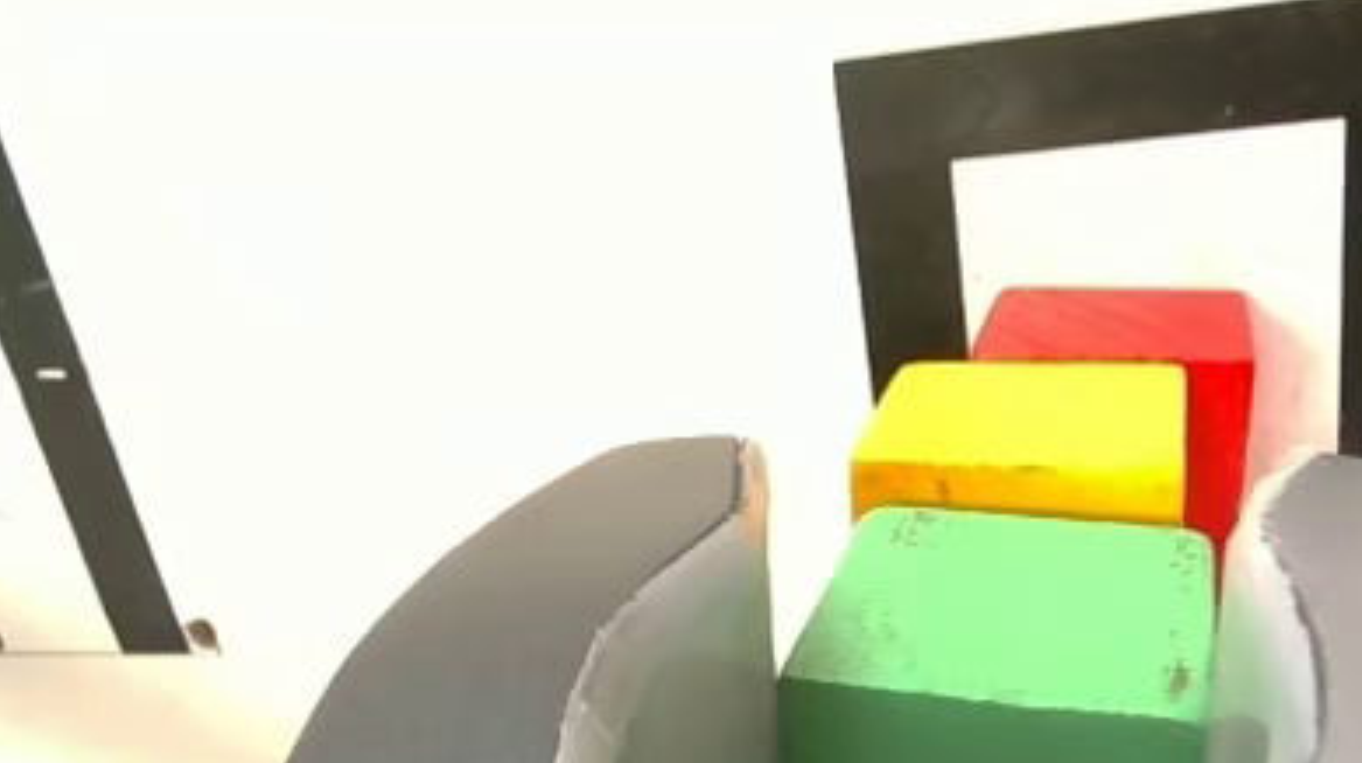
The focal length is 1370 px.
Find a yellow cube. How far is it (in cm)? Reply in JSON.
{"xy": [1062, 439], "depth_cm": 16.8}
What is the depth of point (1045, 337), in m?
0.209
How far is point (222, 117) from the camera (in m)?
0.258
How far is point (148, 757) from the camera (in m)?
0.338
